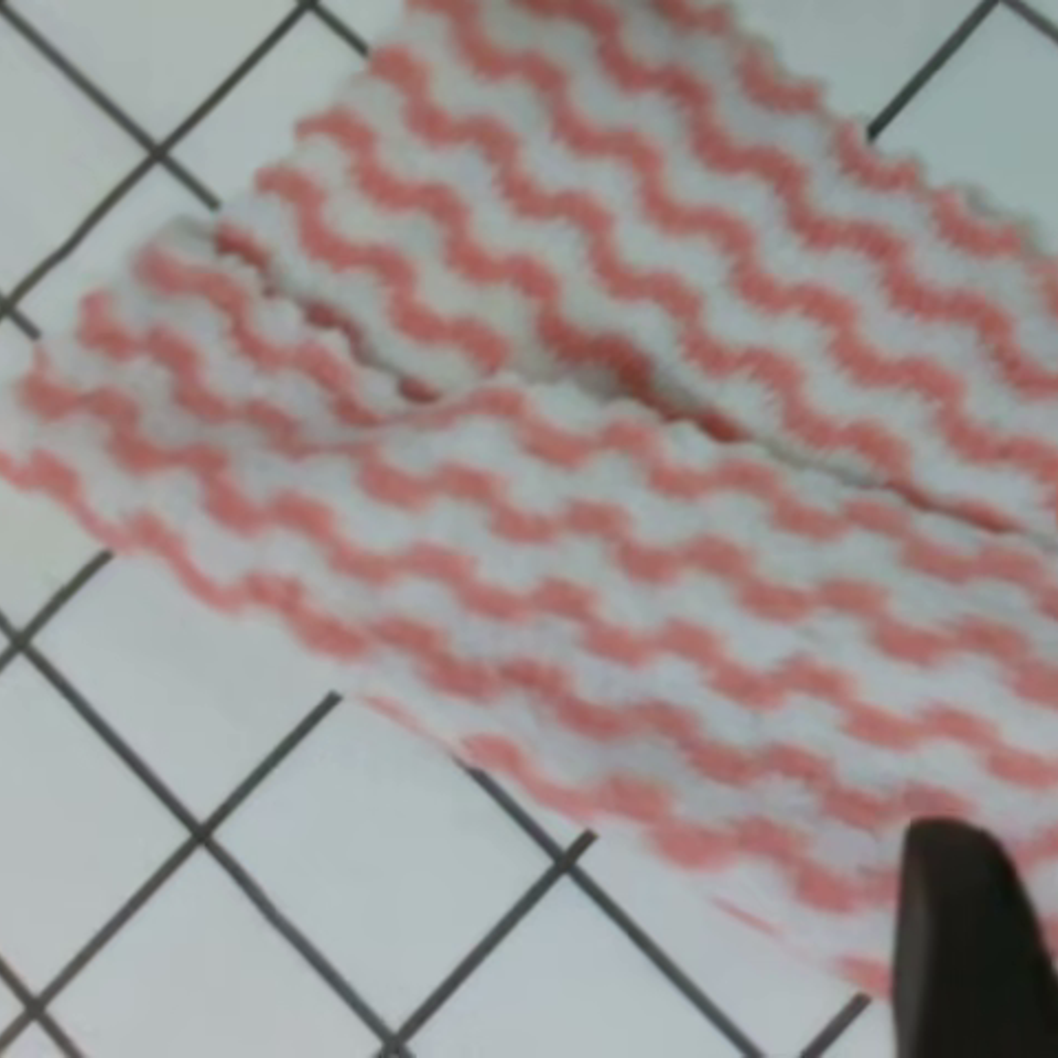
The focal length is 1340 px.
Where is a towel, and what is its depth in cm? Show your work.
Position in the image: (688, 463)
Edges: (558, 807), (932, 188)
Size in pixels = sqrt((932 - 558)**2 + (807 - 188)**2) = 723 px
Physical size ~ 11.9 cm
Depth = focal length * physical size / size in pixels = 1340 * 11.9 / 723 = 22.1 cm
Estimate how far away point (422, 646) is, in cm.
22.2
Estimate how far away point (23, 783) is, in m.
0.23
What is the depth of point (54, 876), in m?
0.22
